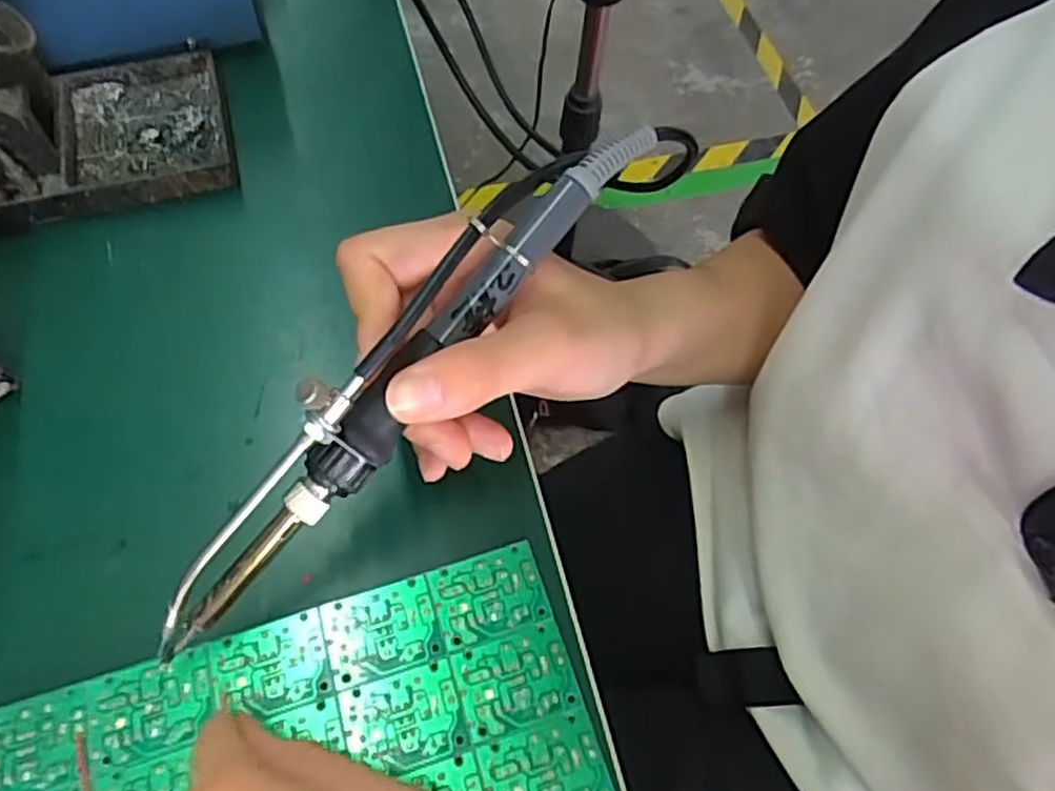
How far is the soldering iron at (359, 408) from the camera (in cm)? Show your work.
Opposite edges: (160, 644), (689, 132)
Real size parallel to the image plane ≈ 21.6 cm
Size in pixels = √((689 − 160)² + (644 − 132)²) = 736 px
Focal length ≈ 750 px
Distance = focal length × real size / size in pixels = 750 × 21.6 / 736 = 22.0 cm
